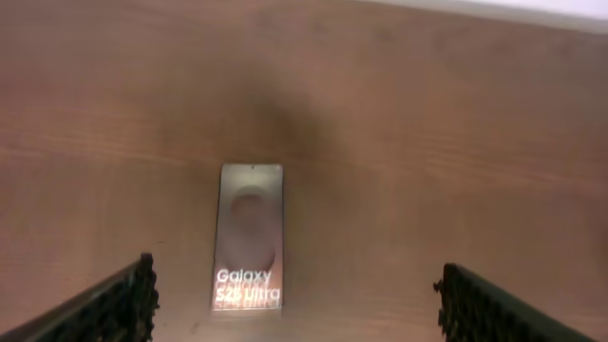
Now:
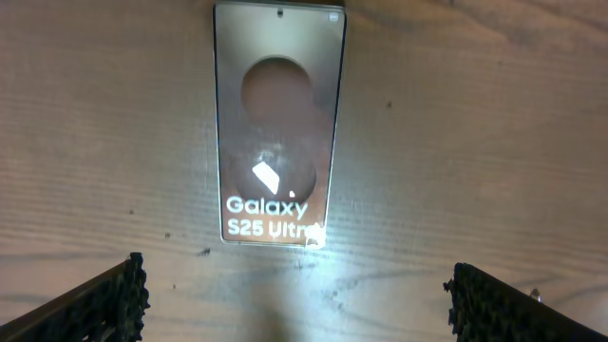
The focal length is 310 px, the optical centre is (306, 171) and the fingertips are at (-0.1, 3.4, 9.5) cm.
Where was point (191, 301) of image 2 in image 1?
out of view
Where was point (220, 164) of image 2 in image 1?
[215, 251]
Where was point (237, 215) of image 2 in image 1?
[224, 284]
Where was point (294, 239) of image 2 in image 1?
[262, 302]
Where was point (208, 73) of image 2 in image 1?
[212, 202]
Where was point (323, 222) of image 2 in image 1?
[282, 286]
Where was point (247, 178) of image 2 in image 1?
[232, 256]
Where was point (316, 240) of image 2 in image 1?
[278, 302]
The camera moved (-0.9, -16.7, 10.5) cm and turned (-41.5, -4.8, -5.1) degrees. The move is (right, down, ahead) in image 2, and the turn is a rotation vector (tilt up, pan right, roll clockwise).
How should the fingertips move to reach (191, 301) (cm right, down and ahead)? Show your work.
Same point in image 1: out of view, so can't triangulate
Depth ≈ 26.1 cm
Right of the camera ≈ -9.8 cm
Down from the camera ≈ 11.1 cm
From the fingertips = (right, down, depth) - fingertips = (-9.8, 11.1, 26.1) - (-0.1, 3.4, 9.5) = (-9.7, 7.7, 16.6) cm
Would closing now pinch that exact spot? no
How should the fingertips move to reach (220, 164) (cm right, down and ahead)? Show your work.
Same point in image 1: (215, 251)
Lens distortion: small
With the camera's turn undone = (215, 251) rotated by (41.5, 4.8, 5.1) degrees = (240, 5)
Disparity in y = 5 - 164 = -159 px
Pixels from centre = 5 - 171 = -166 px
Depth = (focal length × move down - pixels from centre × move ahead) / disparity = (310 × (-16.7) - (-166) × 10.5) / (-159) = (-5177 - (-1743)) / (-159) = -3434 / (-159) = 21.6 cm
Right of the camera = (x - centre x) × depth / focal length = (220 - 306) × 21.6 / 310 = -6.0 cm
Down from the camera = (y - centre y) × depth / focal length = (164 - 171) × 21.6 / 310 = -0.5 cm
From the fingertips = (right, down, depth) - fingertips = (-6.0, -0.5, 21.6) - (-0.1, 3.4, 9.5) = (-5.9, -3.9, 12.1) cm
Would closing now pinch that exact spot? no
